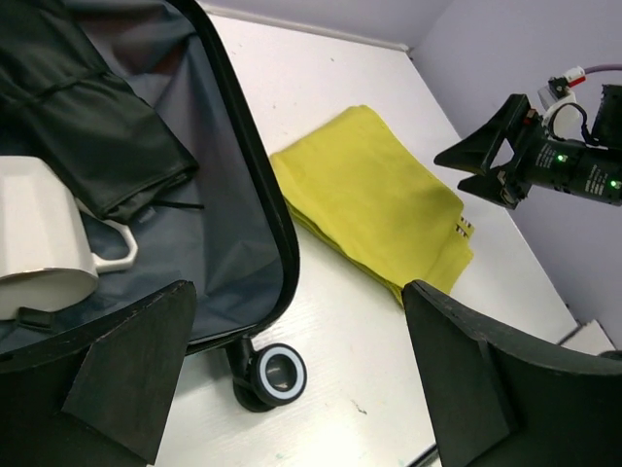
Should someone behind the camera, looking the same way, grab the garment at <87, 126> with their left or right hand if they want to reach across their body?
[A] left
[B] right
Answer: [B]
Looking at a transparency of this image from the side where it reads correctly, is the mug at <39, 233> to the left or right?
[A] left
[B] right
Answer: [A]
In the camera view, which side of the mug at <39, 233>, left or right, faces away from the gripper?
[A] left
[B] right
Answer: [A]
